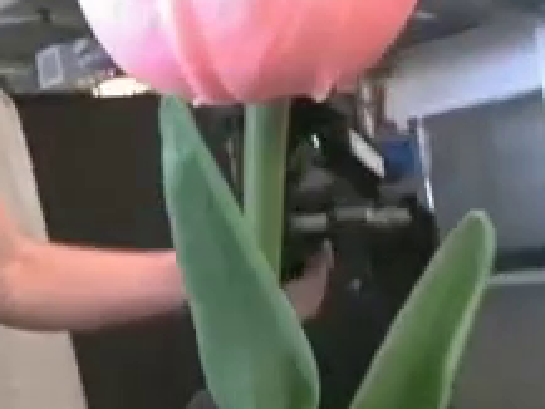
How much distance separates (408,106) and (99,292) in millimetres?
4403

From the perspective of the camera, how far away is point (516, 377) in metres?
4.378

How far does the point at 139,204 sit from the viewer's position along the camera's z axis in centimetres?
248.4

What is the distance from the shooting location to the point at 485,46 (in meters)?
4.995

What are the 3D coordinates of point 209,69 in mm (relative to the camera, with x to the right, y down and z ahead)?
(-7, -15, 91)

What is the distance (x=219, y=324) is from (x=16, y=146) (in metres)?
2.185

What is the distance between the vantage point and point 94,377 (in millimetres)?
2257

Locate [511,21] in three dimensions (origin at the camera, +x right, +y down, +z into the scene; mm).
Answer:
(1343, -1035, 4961)

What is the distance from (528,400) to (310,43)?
4.301 meters

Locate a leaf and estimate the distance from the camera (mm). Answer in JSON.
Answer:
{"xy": [237, 317], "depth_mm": 92}

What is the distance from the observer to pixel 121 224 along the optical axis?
2.419 meters

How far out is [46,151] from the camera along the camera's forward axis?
2.251 m

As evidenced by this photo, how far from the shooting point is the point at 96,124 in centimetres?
240.5

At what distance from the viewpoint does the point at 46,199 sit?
7.300ft
